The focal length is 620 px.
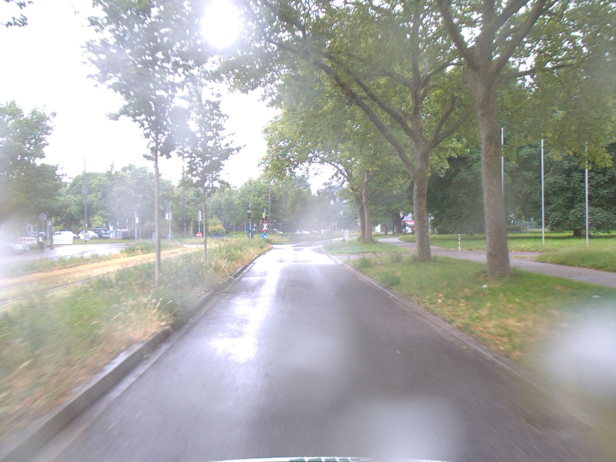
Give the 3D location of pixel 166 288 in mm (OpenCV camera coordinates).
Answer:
(-2534, 985, 11135)

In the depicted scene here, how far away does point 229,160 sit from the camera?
20.0m

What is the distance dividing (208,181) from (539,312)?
12.8 meters

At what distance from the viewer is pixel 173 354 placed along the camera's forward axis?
302 inches

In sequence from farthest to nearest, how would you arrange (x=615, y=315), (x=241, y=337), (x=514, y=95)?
(x=514, y=95) > (x=615, y=315) > (x=241, y=337)

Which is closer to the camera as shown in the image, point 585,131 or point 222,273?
point 222,273

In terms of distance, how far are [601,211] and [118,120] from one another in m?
39.0

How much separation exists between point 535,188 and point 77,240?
55972mm

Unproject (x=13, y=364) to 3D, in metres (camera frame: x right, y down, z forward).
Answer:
(-2.77, 1.19, 5.84)

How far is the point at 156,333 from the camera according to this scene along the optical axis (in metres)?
8.45

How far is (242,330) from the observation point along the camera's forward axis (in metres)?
9.42

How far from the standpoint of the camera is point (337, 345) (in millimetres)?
8352

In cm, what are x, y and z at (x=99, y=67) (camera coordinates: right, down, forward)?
(-415, -311, 1233)

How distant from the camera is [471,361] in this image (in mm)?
7424

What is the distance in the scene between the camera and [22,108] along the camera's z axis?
5397 cm

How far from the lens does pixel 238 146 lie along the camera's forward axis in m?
20.9

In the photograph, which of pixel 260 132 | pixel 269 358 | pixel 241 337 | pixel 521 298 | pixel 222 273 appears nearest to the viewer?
pixel 269 358

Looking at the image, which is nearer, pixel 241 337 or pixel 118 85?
pixel 241 337

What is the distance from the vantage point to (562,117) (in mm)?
25475

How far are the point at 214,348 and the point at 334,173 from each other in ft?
148

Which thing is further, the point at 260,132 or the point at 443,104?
the point at 260,132

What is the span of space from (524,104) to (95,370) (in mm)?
26114

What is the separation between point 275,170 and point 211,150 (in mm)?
34474
